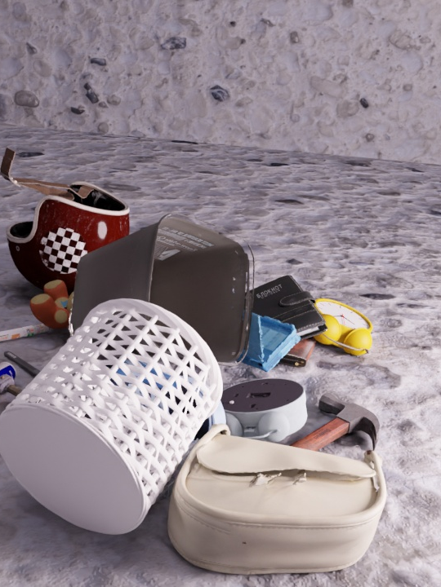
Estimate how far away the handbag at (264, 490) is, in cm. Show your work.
Edges: (170, 500), (386, 500)
Actual span ≈ 23.2 cm
Apparent span = 386 − 170 = 216 px
Focal length ≈ 750 px
Distance = focal length × actual span / apparent span = 750 × 23.2 / 216 = 80.6 cm
